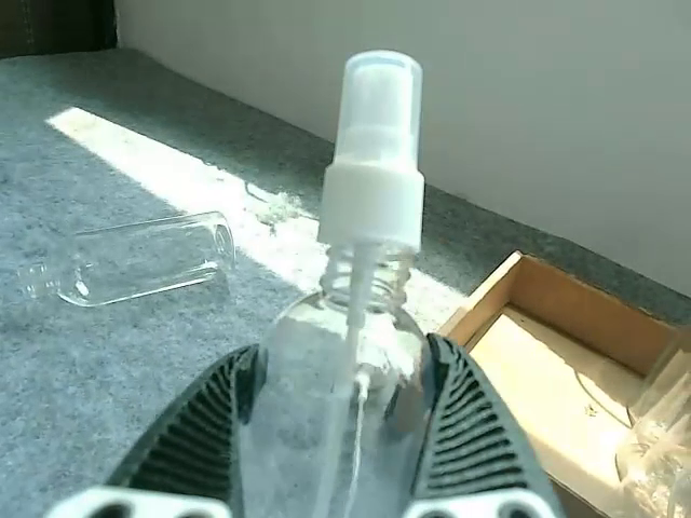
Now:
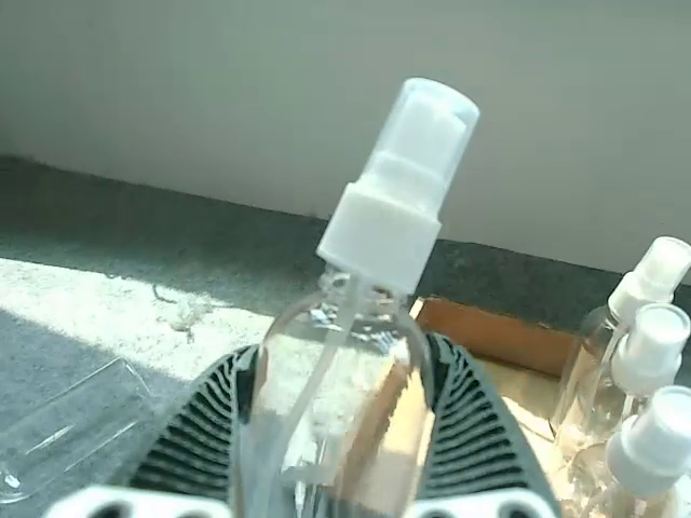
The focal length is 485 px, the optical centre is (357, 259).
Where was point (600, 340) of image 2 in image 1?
out of view
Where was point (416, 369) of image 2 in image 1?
moved
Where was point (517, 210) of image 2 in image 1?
[626, 214]
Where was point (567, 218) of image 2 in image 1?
[677, 234]
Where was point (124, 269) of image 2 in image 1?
[221, 162]
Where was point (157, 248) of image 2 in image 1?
[254, 155]
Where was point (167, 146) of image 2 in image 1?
[290, 70]
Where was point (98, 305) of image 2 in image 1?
[191, 182]
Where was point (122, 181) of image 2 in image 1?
[232, 97]
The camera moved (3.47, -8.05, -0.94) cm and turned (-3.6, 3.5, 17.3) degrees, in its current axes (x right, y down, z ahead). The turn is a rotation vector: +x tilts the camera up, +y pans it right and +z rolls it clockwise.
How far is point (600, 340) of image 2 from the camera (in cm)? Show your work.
In image 1: out of view, so can't triangulate
Depth ≈ 24.7 cm
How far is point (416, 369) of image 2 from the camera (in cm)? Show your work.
In image 1: it moved, so can't triangulate
Depth ≈ 11.1 cm
